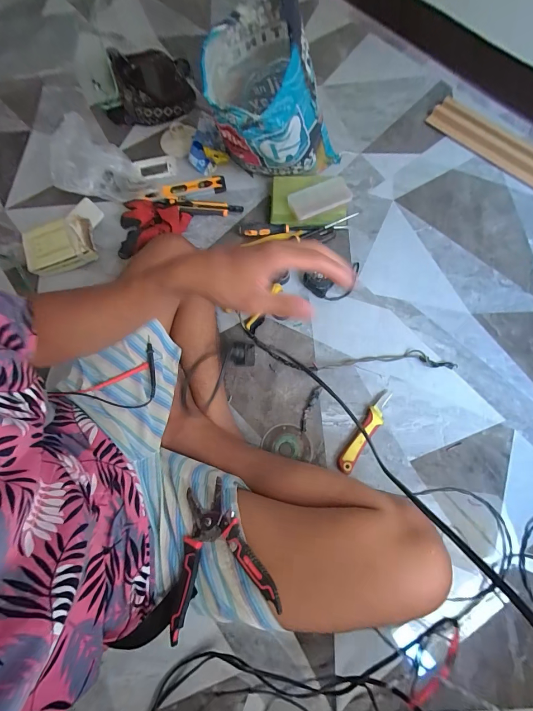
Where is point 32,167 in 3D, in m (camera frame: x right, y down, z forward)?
(-0.611, -0.489, 0.832)

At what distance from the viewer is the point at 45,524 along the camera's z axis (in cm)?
31.8

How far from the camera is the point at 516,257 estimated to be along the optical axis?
69.3 cm

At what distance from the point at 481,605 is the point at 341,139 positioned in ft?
3.329

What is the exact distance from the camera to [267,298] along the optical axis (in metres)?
0.292

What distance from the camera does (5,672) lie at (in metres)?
0.200

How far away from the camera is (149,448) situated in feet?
1.523

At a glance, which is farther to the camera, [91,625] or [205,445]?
[205,445]

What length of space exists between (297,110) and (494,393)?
62.4cm

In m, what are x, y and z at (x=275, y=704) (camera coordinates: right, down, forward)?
(0.014, 0.513, 0.471)

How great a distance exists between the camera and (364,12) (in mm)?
943

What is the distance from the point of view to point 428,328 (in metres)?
0.651

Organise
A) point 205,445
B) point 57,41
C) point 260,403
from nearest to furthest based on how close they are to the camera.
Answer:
point 205,445
point 260,403
point 57,41

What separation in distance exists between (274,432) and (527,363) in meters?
0.511

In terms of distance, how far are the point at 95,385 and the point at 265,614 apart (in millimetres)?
377

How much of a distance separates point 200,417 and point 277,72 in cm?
69.5

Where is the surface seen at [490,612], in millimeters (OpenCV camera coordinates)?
(338, 387, 482)

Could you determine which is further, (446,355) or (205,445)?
(446,355)

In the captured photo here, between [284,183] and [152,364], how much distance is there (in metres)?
0.513

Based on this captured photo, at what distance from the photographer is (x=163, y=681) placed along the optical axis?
48.1 centimetres

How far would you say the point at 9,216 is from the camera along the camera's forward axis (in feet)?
2.540

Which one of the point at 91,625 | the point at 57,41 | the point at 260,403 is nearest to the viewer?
the point at 91,625
